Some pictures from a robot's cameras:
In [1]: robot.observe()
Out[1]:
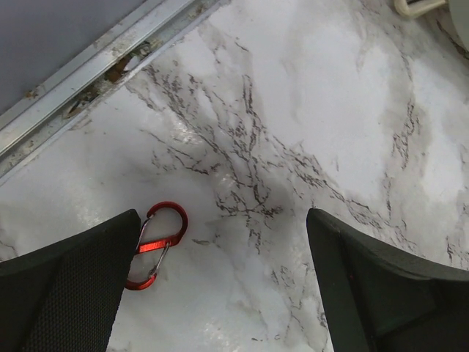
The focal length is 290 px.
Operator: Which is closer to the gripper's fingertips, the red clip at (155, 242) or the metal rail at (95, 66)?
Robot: red clip
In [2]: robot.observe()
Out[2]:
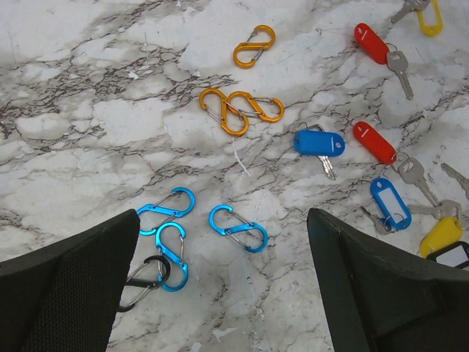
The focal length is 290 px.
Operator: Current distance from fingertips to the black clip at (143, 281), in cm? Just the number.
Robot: 10
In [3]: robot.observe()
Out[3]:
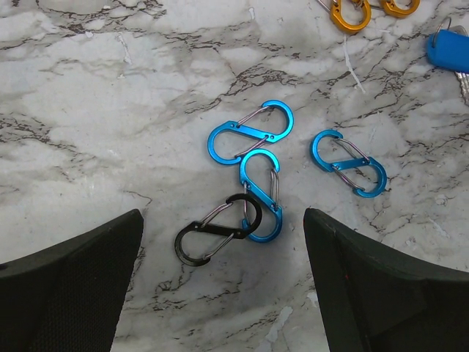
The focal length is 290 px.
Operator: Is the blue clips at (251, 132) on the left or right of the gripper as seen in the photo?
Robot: right
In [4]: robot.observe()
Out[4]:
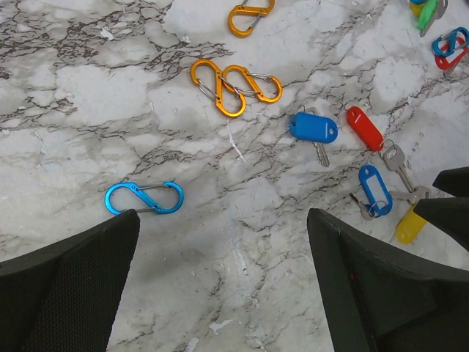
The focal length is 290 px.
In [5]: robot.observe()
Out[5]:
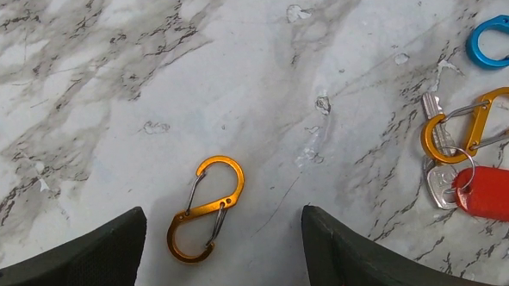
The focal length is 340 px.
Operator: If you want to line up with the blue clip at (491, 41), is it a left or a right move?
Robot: right
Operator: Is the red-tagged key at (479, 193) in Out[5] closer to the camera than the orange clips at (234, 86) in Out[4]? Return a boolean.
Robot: true
